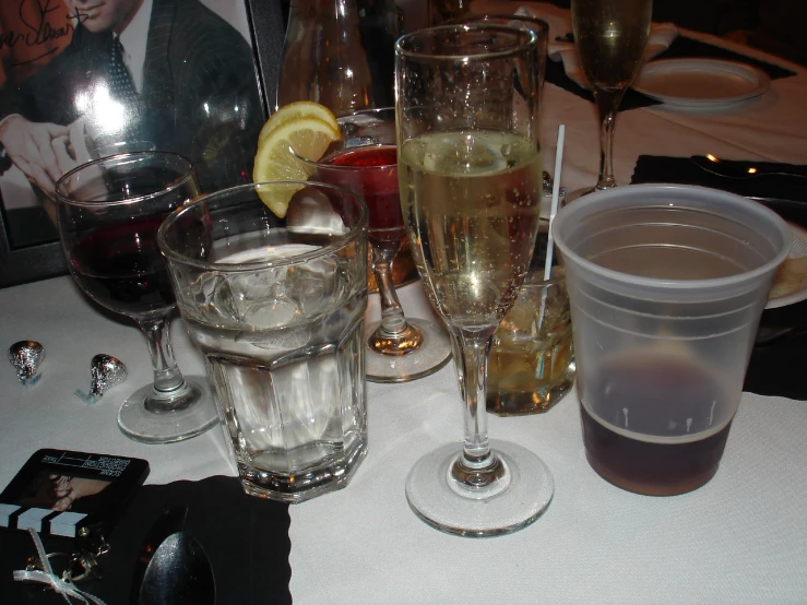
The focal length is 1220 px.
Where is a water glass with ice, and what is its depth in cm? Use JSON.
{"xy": [277, 331], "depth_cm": 50.9}
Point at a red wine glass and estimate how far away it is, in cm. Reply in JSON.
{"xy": [134, 276], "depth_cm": 55.6}
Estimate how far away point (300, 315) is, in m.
0.520
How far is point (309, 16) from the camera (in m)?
0.705
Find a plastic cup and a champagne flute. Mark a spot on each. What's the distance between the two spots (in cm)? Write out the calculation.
Plastic cup: at (664, 324), depth ≈ 47.0 cm
Champagne flute: at (474, 246), depth ≈ 47.4 cm
Difference in the image plane ≈ 7.9 cm
Depth difference = 47.4 - 47.0 = 0.4 cm
Straight-line distance = √(difference in the image plane² + depth difference²) = √(7.9² + 0.4²) = 7.9 cm
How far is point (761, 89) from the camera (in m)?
0.833
